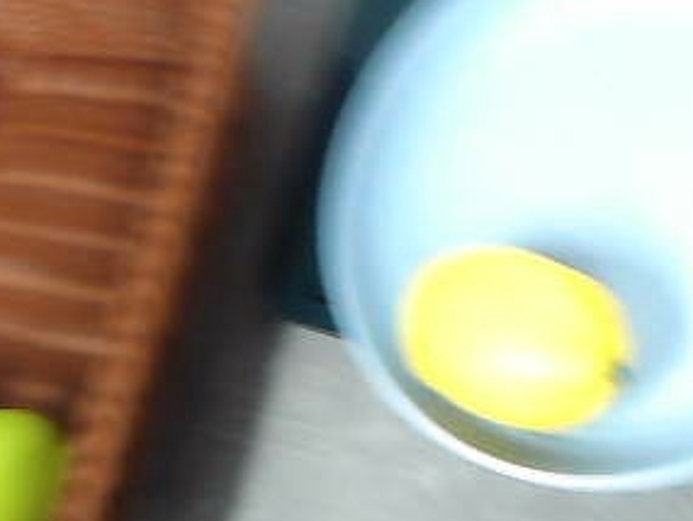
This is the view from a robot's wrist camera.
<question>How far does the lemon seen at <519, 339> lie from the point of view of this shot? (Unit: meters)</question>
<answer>Looks like 0.315 meters.</answer>
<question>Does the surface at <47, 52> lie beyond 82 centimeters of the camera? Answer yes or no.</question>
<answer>No.</answer>
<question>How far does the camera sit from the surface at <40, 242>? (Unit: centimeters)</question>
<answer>Estimated at 48.3 centimeters.</answer>
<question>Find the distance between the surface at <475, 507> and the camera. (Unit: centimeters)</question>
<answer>36.8 centimeters.</answer>
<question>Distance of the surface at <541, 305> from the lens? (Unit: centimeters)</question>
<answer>The camera is 31.5 centimeters from the surface at <541, 305>.</answer>
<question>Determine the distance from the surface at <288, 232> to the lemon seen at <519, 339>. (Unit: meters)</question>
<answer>Just about 0.145 meters.</answer>
